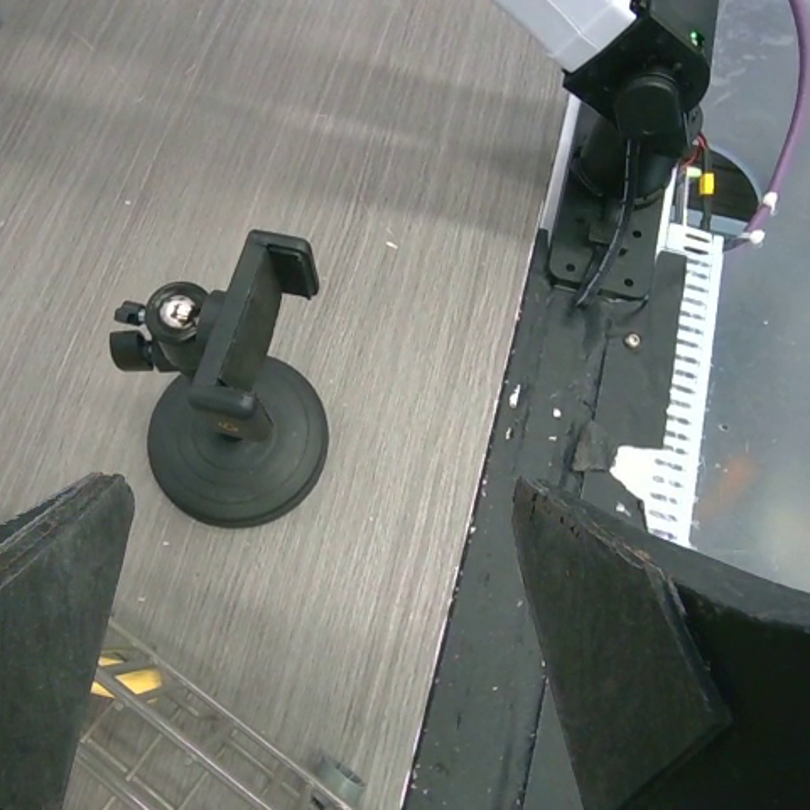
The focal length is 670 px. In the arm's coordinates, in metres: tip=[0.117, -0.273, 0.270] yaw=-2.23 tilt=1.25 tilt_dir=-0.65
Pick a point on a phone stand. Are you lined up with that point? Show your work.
Phone stand: pixel (240, 426)
Going straight down, the gripper lands at: (333, 600)
Offset right in the picture ≈ -0.030 m
Offset up in the picture ≈ 0.042 m
Picture right, in the arm's axes = (cos(yaw), sin(yaw)) = (cos(-2.23), sin(-2.23)) = (-0.612, -0.790)
Picture up, in the arm's axes = (-sin(yaw), cos(yaw)) = (0.790, -0.612)
Move = offset right × picture right + offset up × picture up = -0.030 × (-0.612, -0.790) + 0.042 × (0.790, -0.612) = (0.052, -0.002) m
Target = tip + move = (0.117, -0.273) + (0.052, -0.002) = (0.169, -0.275) m
Distance to move = √(0.052² + (-0.002)²) = 0.052 m
Lined up (within 0.02 m)? 0.052 ≥ 0.02, so no
